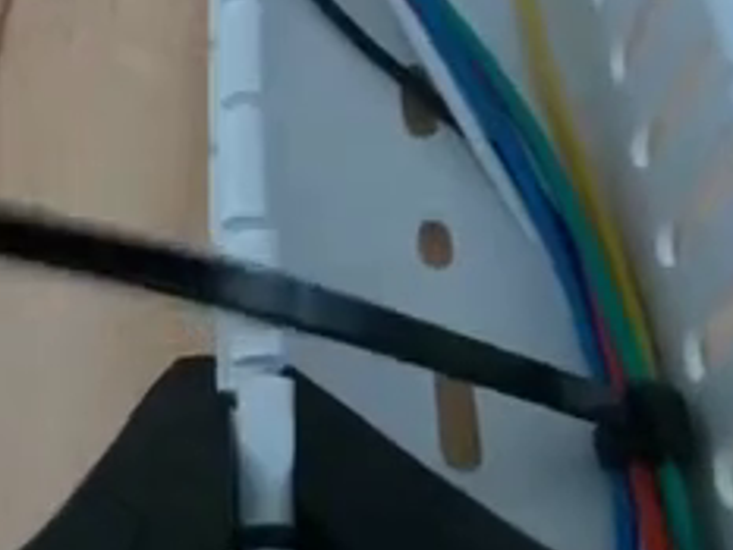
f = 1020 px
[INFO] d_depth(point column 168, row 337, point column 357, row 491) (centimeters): 4
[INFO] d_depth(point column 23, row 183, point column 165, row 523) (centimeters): 6
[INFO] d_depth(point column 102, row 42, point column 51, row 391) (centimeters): 2
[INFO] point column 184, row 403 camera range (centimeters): 9
